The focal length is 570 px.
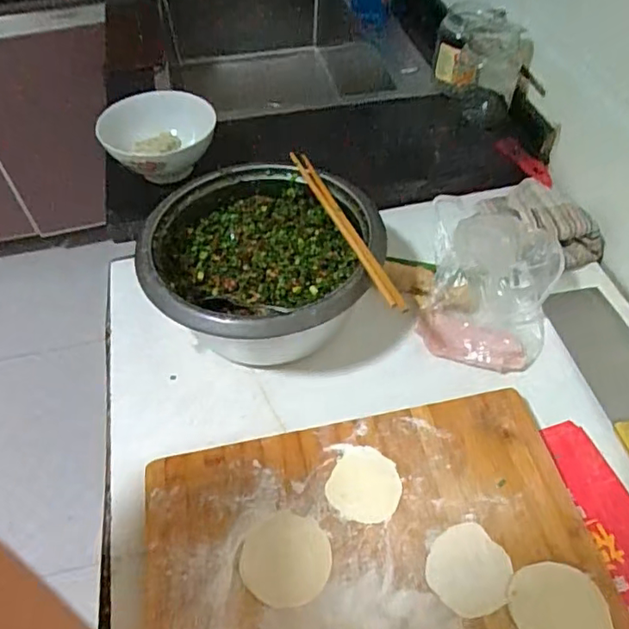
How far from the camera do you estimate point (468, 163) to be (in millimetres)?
923

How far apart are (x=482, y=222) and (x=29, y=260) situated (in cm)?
154.2

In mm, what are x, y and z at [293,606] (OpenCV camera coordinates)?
(-17, 237, 460)

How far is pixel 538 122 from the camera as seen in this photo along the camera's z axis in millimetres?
794

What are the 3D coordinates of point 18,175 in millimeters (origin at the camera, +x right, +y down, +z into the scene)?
(-823, -387, 1576)

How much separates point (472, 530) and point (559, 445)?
0.14 metres

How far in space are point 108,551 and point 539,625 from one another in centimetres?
37.2

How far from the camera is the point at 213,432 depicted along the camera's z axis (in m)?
0.59

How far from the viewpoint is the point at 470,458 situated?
0.53 m

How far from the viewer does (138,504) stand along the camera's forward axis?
0.54 metres

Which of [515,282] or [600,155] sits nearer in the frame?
[515,282]

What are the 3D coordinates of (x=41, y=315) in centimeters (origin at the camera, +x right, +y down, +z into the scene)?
(-80.8, 0.4, 167.9)

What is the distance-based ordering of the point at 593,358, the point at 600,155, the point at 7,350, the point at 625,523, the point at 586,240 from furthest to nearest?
the point at 7,350
the point at 600,155
the point at 586,240
the point at 593,358
the point at 625,523

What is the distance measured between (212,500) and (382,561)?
0.16 meters

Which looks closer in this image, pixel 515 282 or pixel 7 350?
pixel 515 282

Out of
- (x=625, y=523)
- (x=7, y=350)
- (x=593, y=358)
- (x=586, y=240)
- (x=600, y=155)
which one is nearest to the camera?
(x=625, y=523)

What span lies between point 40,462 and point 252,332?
135.8 centimetres

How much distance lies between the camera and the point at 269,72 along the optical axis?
56.35 inches

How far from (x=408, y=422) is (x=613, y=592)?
0.21 metres

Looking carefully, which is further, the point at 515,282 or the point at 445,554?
the point at 515,282

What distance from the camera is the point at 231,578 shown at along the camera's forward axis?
47.3 centimetres

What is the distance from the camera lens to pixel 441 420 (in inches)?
21.74

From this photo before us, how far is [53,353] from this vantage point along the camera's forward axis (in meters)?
1.64
